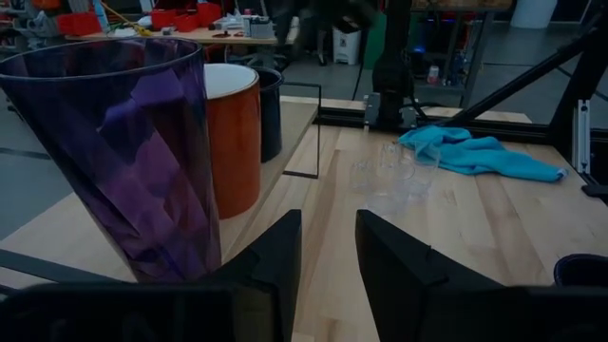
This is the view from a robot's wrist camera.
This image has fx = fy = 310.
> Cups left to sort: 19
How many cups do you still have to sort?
I still have 19 cups to sort.
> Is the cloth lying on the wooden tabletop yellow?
No, it's blue.
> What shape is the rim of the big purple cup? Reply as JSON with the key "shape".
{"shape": "round"}
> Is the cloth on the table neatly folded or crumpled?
Crumpled
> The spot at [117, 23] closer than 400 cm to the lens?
Yes.
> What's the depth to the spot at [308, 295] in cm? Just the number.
39
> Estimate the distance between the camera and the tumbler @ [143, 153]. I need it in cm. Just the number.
16
